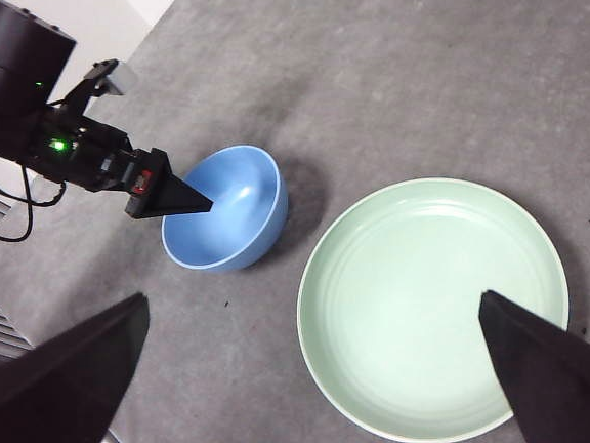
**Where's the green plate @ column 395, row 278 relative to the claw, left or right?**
right

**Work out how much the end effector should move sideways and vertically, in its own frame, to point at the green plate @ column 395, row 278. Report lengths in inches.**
2.6 inches to the right and 5.0 inches down

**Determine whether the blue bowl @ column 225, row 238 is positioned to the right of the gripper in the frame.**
no

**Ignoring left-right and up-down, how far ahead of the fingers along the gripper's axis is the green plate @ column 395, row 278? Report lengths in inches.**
8.8 inches

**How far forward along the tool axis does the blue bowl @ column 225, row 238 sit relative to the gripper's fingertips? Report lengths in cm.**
33.1 centimetres

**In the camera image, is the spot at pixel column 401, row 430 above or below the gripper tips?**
below

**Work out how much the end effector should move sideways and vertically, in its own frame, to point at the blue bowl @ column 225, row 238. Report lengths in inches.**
3.7 inches to the left and 5.7 inches down

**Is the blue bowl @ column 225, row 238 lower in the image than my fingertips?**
no

